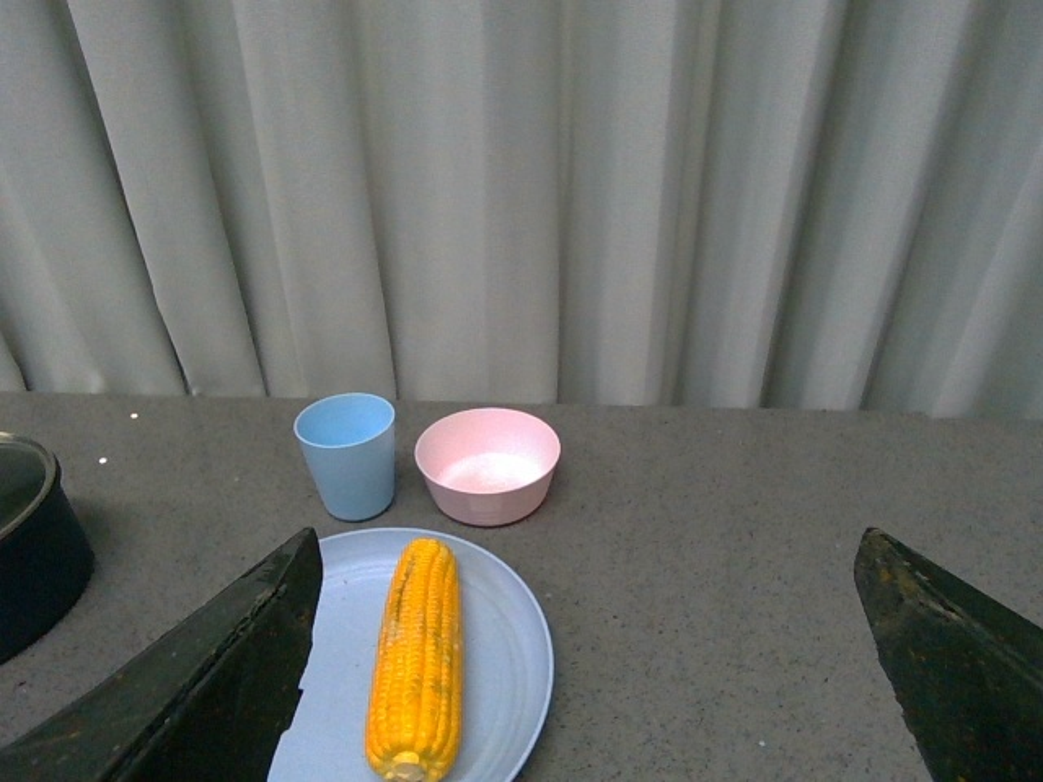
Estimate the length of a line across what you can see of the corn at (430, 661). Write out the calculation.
Real span ~ 4.8 cm
Opposite edges: (377, 656), (461, 665)
Apparent span = sqrt((461 - 377)**2 + (665 - 656)**2) = 84 px
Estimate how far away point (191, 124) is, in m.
0.559
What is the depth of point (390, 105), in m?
0.555
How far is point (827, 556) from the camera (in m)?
0.493
